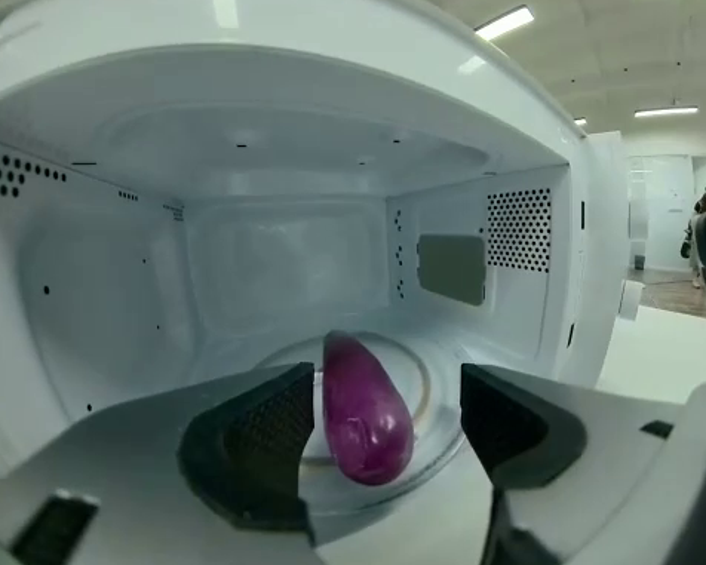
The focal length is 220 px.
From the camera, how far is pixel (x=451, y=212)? 22.7 centimetres.
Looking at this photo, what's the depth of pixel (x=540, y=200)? 13.0 centimetres.
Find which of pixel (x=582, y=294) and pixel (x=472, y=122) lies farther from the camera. Pixel (x=582, y=294).
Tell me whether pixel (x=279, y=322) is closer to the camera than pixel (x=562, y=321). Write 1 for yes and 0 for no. 0
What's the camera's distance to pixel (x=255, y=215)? 28.0 centimetres.
